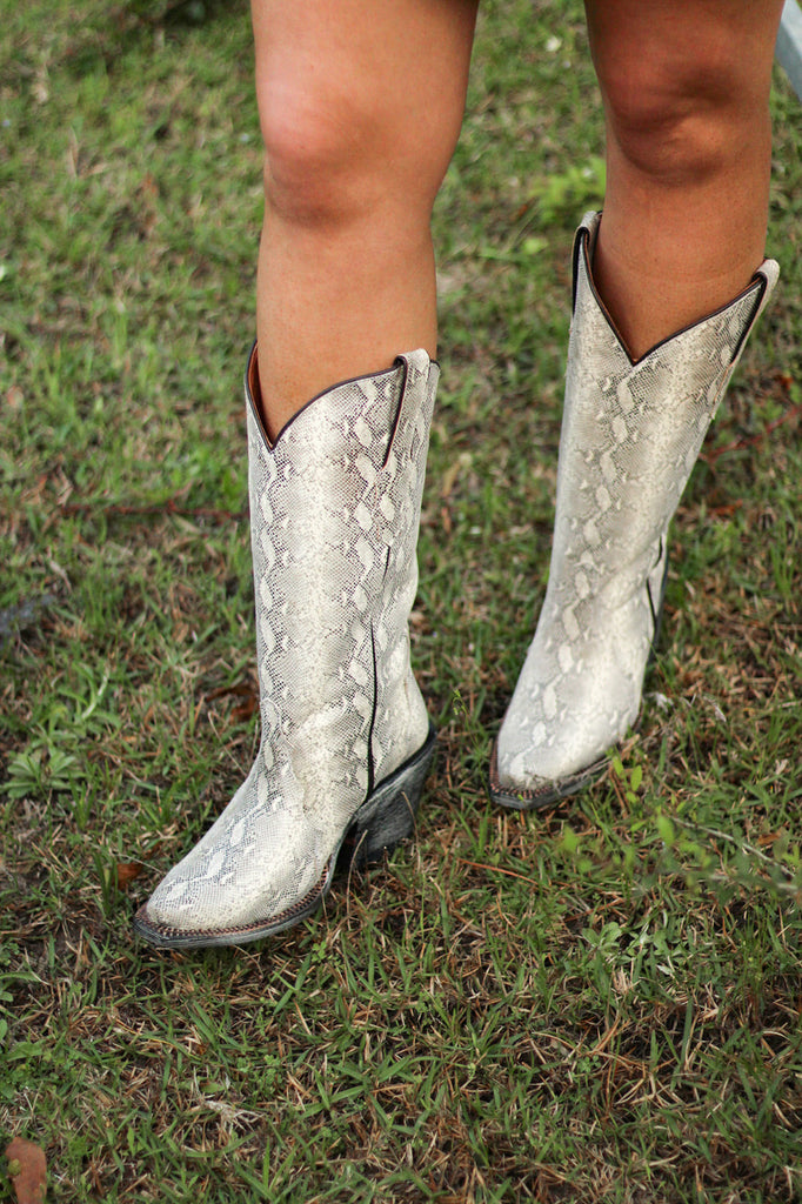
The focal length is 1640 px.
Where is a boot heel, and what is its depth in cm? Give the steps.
Position in the image: (391, 808)
Edges: (353, 864), (436, 736)
Span in pixels = sqrt((436 - 353)**2 + (864 - 736)**2) = 153 px
Real span ~ 10.4 cm
Depth = focal length * real span / span in pixels = 1640 * 10.4 / 153 = 111.5 cm
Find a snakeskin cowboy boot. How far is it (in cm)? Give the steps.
Position in the image: (318, 661)
Edges: (265, 936), (400, 358)
Span in pixels = sqrt((400 - 265)**2 + (936 - 358)**2) = 594 px
Real span ~ 37.3 cm
Depth = focal length * real span / span in pixels = 1640 * 37.3 / 594 = 103.0 cm
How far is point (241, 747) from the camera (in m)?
1.205
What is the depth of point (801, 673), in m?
1.215
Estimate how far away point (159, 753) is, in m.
1.200
